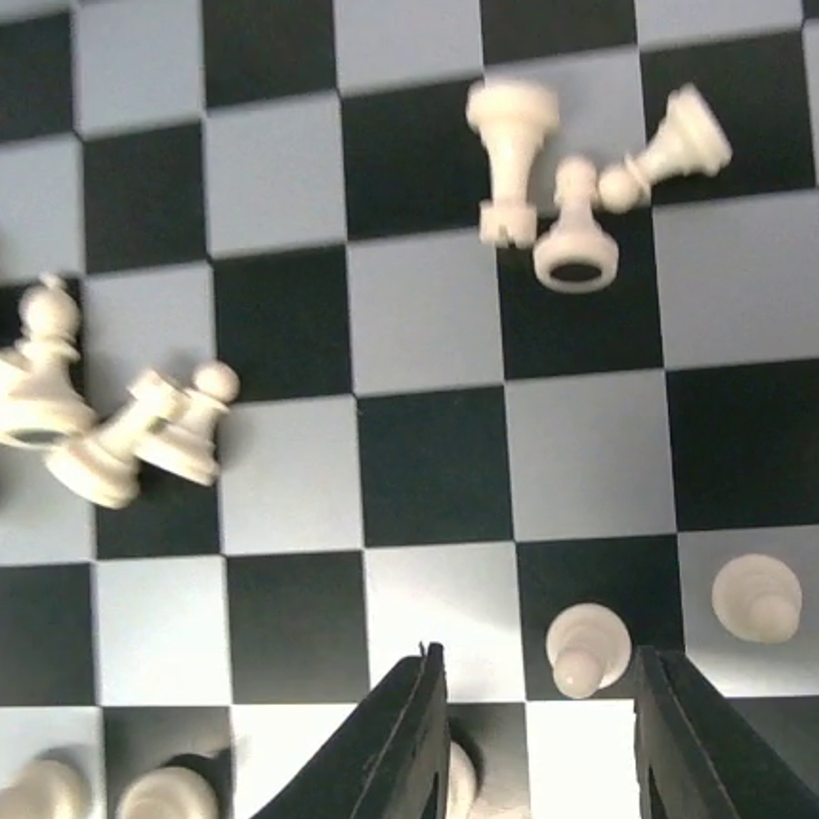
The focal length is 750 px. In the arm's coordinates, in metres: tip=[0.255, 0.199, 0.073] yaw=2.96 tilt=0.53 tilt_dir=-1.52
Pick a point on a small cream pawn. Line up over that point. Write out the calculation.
Small cream pawn: at (588, 642)
Going straight down, the gripper lands at: (567, 634)
Offset right in the picture: about 0.003 m
Offset up in the picture: about -0.002 m
Picture right, in the arm's axes = (cos(yaw), sin(yaw)) = (cos(2.96), sin(2.96)) = (-0.984, 0.181)
Picture up, in the arm's axes = (-sin(yaw), cos(yaw)) = (-0.181, -0.984)
Move = offset right * picture right + offset up * picture up = 0.003 * (-0.984, 0.181) + (-0.002) * (-0.181, -0.984) = (-0.003, 0.003) m
New position = tip + move = (0.255, 0.199) + (-0.003, 0.003) = (0.252, 0.202) m
Length of the move = sqrt((-0.003)^2 + 0.003^2) = 0.004 m
Lined up before moving (within 0.02 m)? 0.004 < 0.02, so yes
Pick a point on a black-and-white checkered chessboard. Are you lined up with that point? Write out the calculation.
Black-and-white checkered chessboard: at (470, 451)
Going straight down, the gripper lands at: (567, 634)
Offset right in the picture: about -0.020 m
Offset up in the picture: about 0.033 m
Picture right, in the arm's axes = (cos(yaw), sin(yaw)) = (cos(2.96), sin(2.96)) = (-0.984, 0.181)
Picture up, in the arm's axes = (-sin(yaw), cos(yaw)) = (-0.181, -0.984)
Move = offset right * picture right + offset up * picture up = -0.020 * (-0.984, 0.181) + 0.033 * (-0.181, -0.984) = (0.014, -0.036) m
New position = tip + move = (0.255, 0.199) + (0.014, -0.036) = (0.269, 0.163) m
Length of the move = sqrt(0.014^2 + (-0.036)^2) = 0.039 m
Lined up (within 0.02 m)? 0.039 >= 0.02, so no
